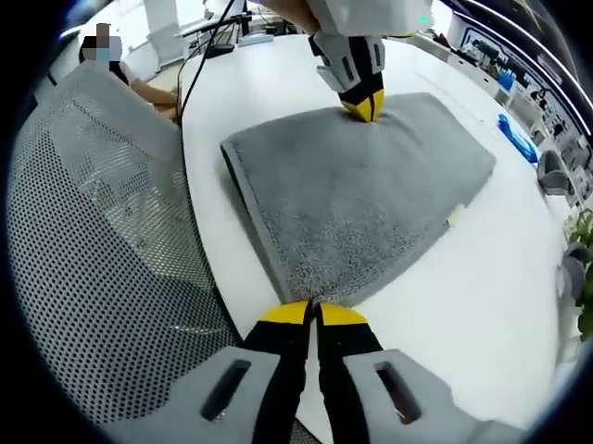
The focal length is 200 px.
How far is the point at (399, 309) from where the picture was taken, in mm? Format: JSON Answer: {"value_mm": 123}
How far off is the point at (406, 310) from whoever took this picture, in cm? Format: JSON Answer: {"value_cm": 12.3}
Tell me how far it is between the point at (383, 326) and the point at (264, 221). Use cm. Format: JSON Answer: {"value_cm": 11.7}
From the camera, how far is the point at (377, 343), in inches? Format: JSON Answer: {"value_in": 2.4}
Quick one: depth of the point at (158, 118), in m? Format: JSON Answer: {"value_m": 0.182}
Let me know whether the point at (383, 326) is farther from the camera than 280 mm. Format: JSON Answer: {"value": false}
